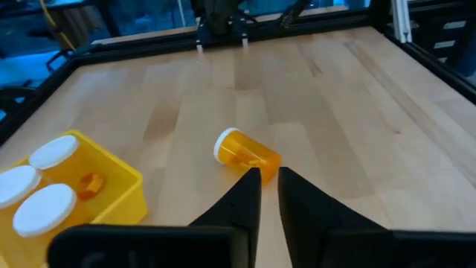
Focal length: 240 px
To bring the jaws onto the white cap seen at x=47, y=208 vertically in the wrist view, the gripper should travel 3 in down.
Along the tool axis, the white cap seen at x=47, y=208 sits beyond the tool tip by 3 in.
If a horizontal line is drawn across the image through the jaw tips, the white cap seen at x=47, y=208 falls below it.
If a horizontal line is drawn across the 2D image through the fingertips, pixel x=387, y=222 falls below it.
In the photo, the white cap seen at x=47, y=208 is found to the left of the gripper.
